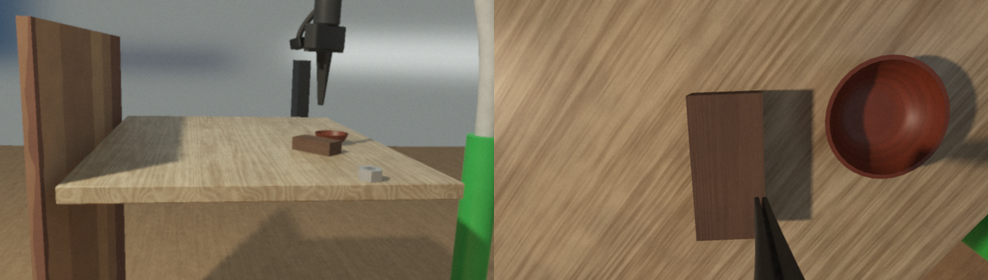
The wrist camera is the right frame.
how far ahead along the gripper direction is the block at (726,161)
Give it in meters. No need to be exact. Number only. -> 0.07
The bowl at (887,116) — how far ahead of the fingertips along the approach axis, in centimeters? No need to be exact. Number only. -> 10
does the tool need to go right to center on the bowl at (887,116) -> yes
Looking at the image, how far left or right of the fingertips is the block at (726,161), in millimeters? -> 17 left
